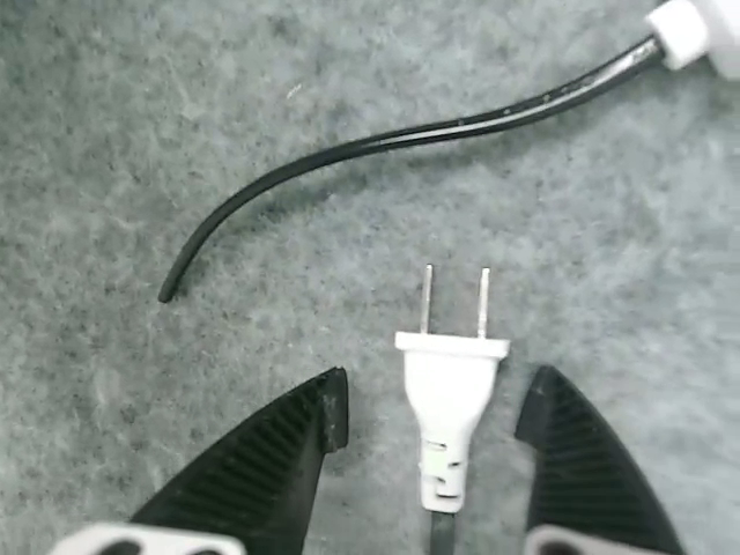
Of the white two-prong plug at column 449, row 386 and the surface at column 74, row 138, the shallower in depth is the white two-prong plug at column 449, row 386.
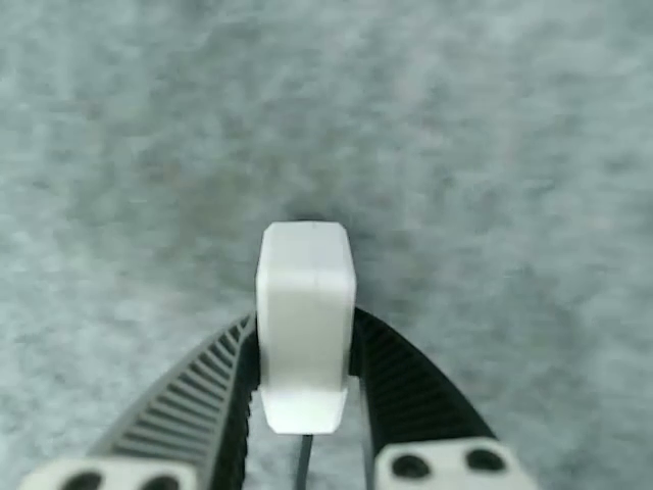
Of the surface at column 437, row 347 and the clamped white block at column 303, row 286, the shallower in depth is the clamped white block at column 303, row 286.
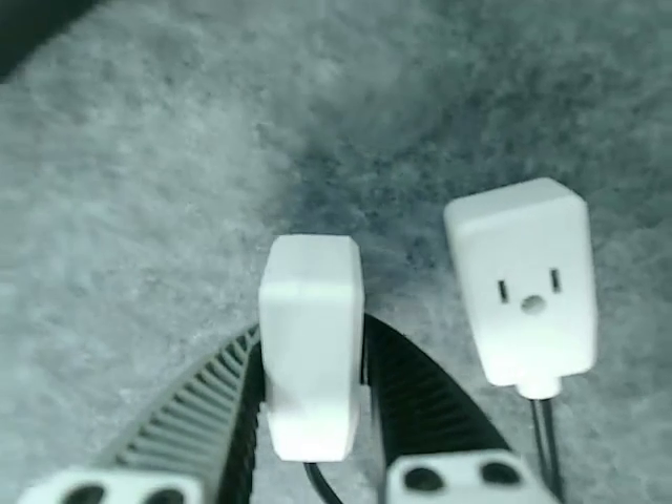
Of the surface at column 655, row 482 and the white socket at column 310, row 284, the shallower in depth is the white socket at column 310, row 284.
